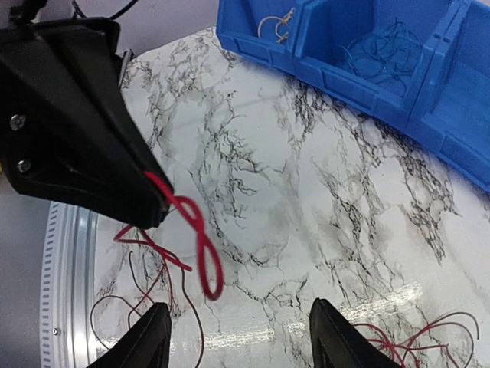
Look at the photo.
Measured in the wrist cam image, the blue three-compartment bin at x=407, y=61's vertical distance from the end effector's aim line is 11 centimeters up.
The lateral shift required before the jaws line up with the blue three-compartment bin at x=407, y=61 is 25 centimeters to the right.
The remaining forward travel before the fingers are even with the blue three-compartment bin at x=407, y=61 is 29 centimeters.
